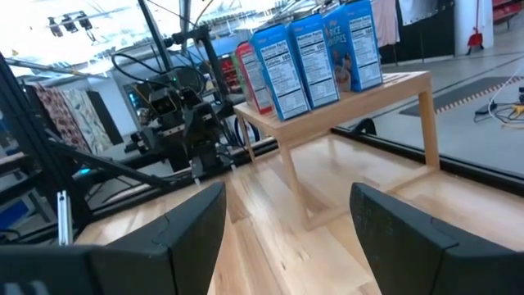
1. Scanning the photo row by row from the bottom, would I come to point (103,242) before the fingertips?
Yes.
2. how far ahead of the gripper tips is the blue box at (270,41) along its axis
About 28.0 cm, forward only.
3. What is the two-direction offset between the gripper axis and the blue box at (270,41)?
Go 0.2 cm left and 6.8 cm up.
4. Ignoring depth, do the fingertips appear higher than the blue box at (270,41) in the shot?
No.
